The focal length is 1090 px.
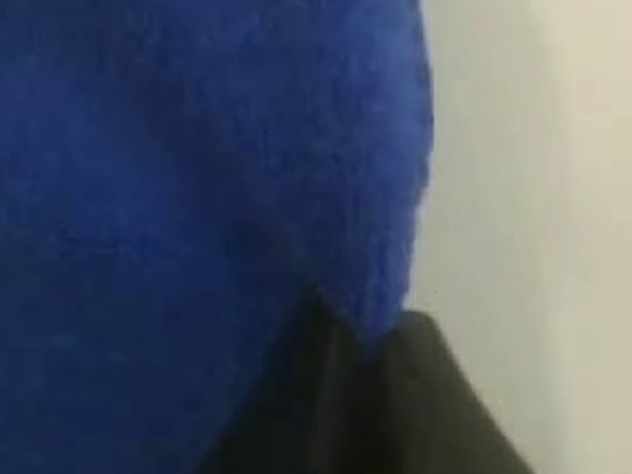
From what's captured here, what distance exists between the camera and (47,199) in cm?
13.1

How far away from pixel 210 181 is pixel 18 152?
0.074 feet

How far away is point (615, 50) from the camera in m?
0.14

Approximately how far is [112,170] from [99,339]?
0.065 feet

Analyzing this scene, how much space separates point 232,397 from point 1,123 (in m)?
0.04

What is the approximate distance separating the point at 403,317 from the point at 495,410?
0.04 meters

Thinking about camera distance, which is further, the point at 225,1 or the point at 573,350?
the point at 573,350

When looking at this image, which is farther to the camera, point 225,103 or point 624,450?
point 624,450

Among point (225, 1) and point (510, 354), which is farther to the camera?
point (510, 354)

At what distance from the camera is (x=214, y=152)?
0.13 meters

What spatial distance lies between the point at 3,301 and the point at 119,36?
0.03 meters

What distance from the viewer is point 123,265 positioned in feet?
0.43

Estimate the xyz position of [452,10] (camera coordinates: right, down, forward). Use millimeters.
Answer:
(18, -29, 140)

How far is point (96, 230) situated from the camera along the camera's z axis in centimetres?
13.1

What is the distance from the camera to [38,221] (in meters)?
0.13

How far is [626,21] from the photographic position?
14.0 cm

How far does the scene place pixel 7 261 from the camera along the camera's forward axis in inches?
5.17

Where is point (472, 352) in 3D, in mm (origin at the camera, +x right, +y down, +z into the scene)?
(21, 15, 150)

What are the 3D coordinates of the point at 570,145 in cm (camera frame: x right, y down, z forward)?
(3.4, -1.2, 14.3)

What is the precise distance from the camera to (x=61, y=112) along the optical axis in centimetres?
13.0
